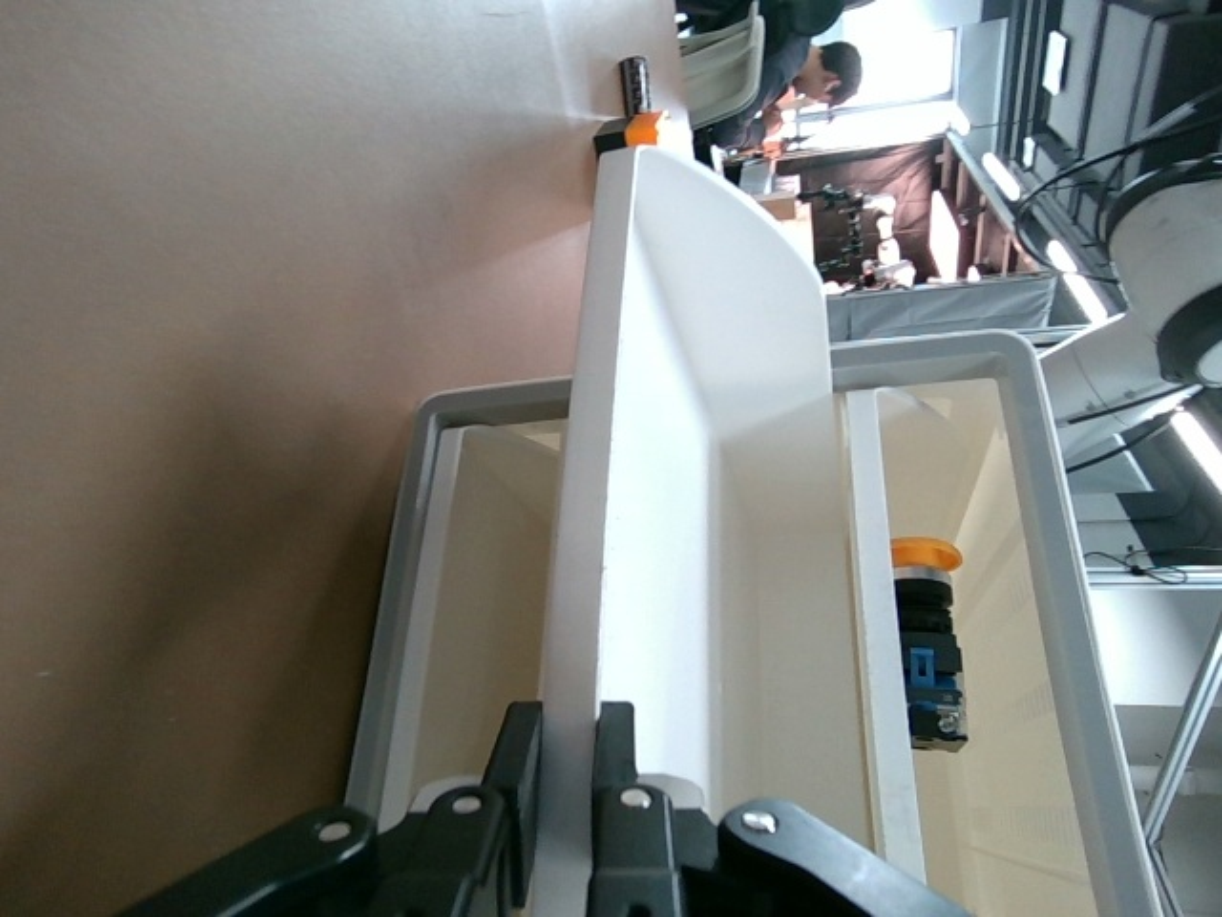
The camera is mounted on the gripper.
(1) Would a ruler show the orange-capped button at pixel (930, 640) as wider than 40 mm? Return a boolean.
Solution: false
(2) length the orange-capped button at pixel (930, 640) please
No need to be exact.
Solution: about 81 mm
